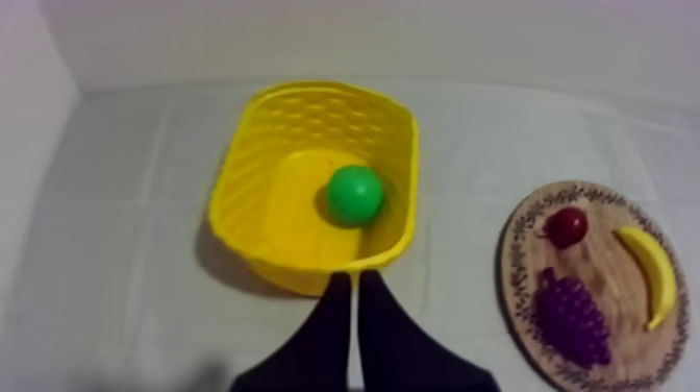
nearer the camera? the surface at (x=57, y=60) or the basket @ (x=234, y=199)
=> the basket @ (x=234, y=199)
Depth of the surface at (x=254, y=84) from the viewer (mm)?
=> 631 millimetres
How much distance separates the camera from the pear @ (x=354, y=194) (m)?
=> 0.451 metres
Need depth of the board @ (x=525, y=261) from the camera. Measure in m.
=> 0.466 metres
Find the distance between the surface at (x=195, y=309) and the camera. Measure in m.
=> 0.422 metres
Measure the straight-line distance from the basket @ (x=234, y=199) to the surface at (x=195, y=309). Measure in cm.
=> 13.7 centimetres
